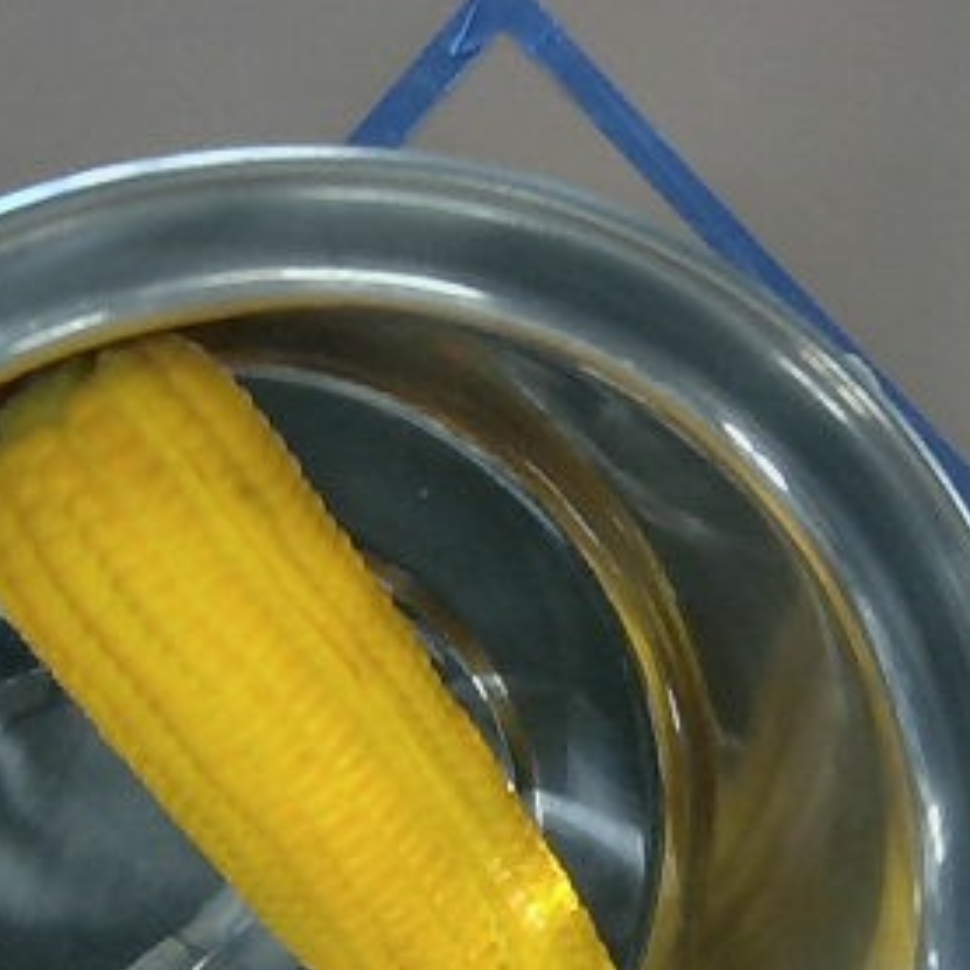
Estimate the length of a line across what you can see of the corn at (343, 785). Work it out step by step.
Real size: about 4.7 cm
Edges: (223, 873), (456, 705)
Apparent size = sqrt((456 - 223)^2 + (873 - 705)^2) = 287 px
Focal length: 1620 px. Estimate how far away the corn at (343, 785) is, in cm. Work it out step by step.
Depth = focal length * real size / apparent size = 1620 * 4.7 / 287 = 26.5 cm
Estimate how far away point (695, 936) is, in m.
0.31
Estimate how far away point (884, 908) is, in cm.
27.5
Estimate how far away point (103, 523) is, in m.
0.24
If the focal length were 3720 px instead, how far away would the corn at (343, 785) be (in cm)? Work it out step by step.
Depth = focal length * real size / apparent size = 3720 * 4.7 / 287 = 60.9 cm
